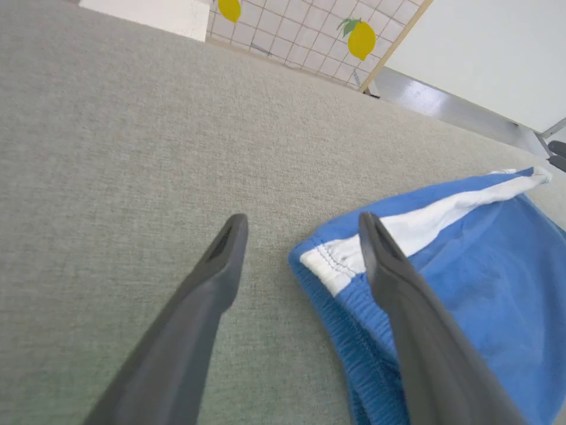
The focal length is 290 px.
* **distance from camera to the spot at pixel 483,25:** 840 mm
* **distance camera to the spot at pixel 142,100:** 177 mm
* **d(the spot at pixel 464,106, the spot at pixel 142,100):** 1388 mm
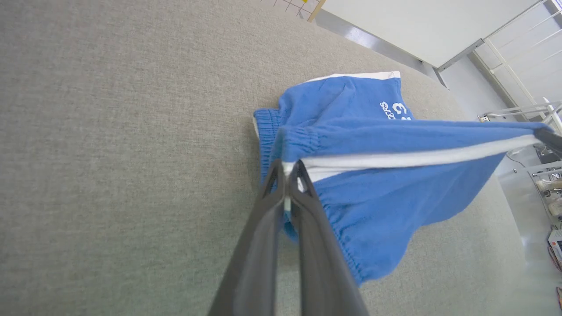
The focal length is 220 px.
* **distance from camera to the spot at pixel 161,273:** 124 mm
* **distance camera to the spot at pixel 491,48:** 2386 mm
* **d(the spot at pixel 251,60, the spot at pixel 161,273):** 198 mm
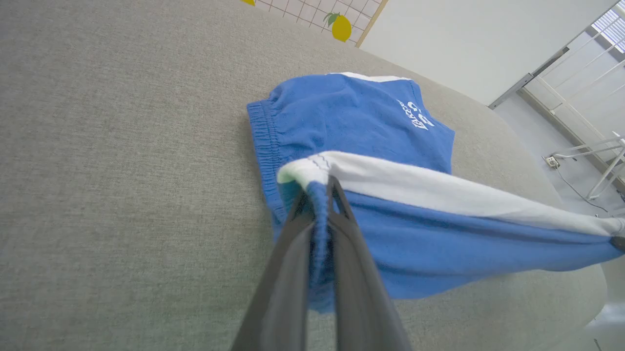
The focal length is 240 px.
* **distance from camera to the spot at pixel 257,189:** 180 mm
* **distance camera to the spot at pixel 413,98:** 354 mm
* **d(the spot at pixel 85,26, the spot at pixel 113,171):** 150 mm
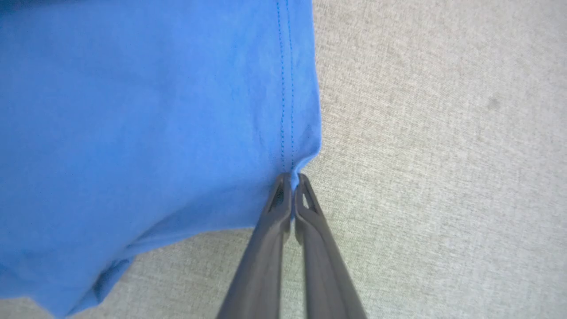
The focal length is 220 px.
* **distance from camera to the spot at pixel 485,259:** 124 mm
* **distance camera to the spot at pixel 165,136:** 98 mm
* **d(the spot at pixel 106,48, the spot at pixel 81,74):** 16 mm
